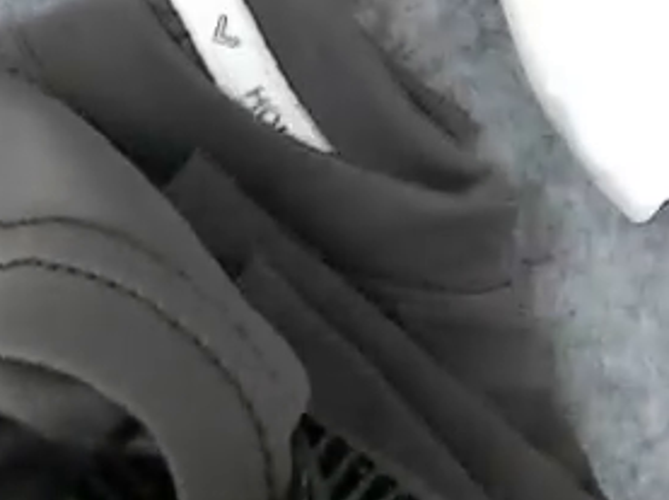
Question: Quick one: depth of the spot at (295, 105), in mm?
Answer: 179 millimeters.

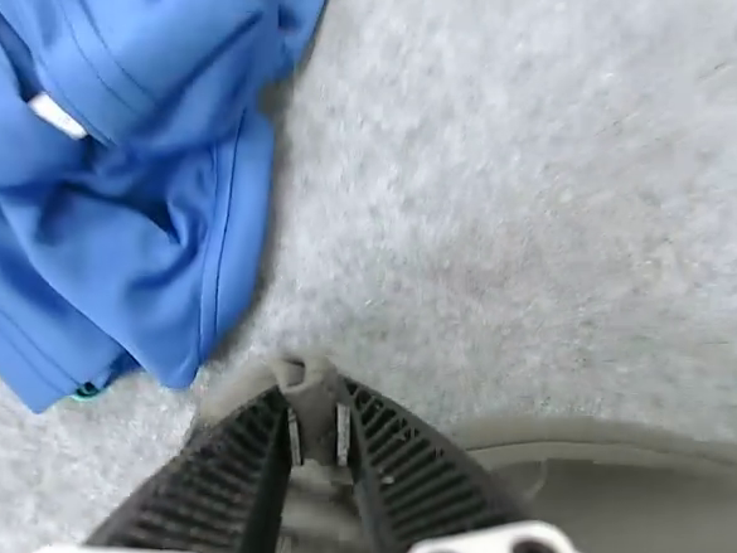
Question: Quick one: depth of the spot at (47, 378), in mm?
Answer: 217 millimeters.

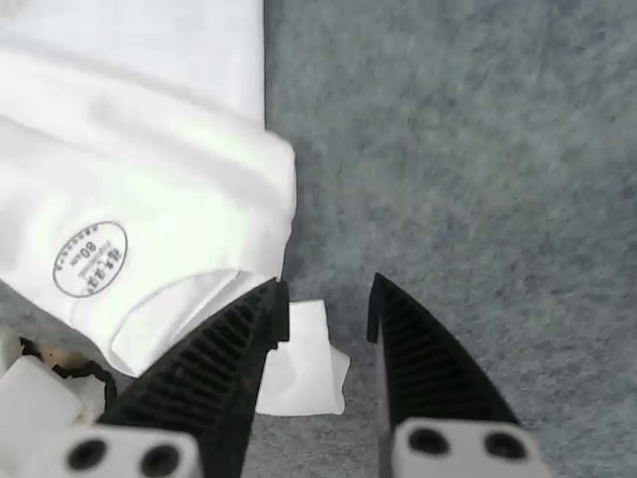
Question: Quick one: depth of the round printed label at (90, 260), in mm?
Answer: 194 millimeters.

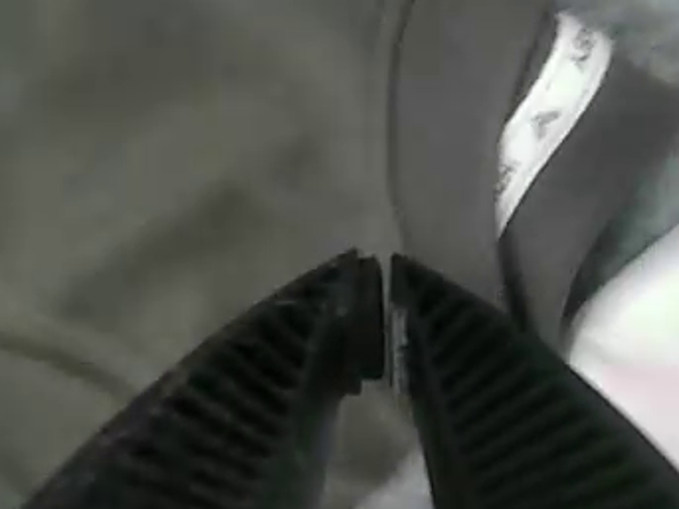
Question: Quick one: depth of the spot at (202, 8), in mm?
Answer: 162 millimeters.

